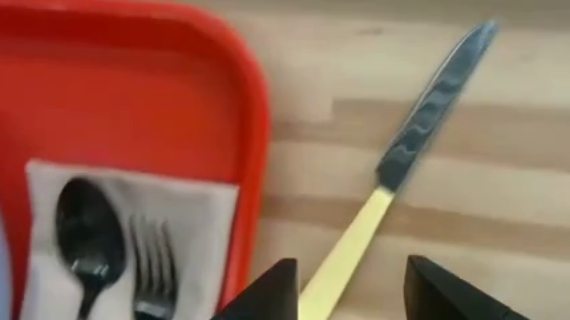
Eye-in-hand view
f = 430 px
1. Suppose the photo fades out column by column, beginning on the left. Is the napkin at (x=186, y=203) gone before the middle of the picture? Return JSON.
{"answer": "yes"}
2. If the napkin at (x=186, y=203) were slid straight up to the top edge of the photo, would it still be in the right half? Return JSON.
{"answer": "no"}
